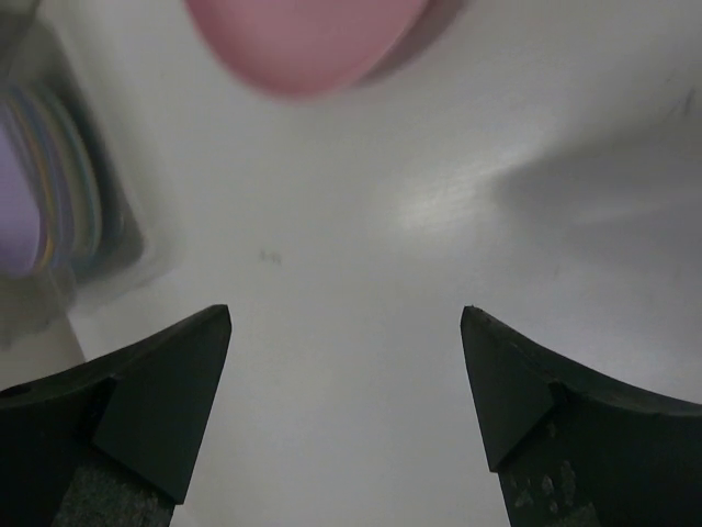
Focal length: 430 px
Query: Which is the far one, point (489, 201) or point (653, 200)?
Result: point (489, 201)
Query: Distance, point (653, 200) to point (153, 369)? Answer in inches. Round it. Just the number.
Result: 7
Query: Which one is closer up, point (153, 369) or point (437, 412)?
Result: point (153, 369)
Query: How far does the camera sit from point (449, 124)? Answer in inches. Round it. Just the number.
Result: 8
